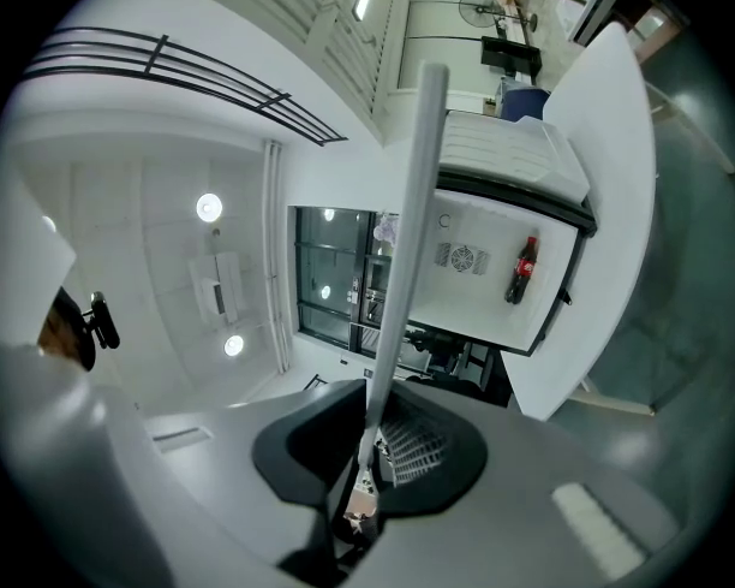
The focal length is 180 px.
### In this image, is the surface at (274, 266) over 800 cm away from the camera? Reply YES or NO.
NO

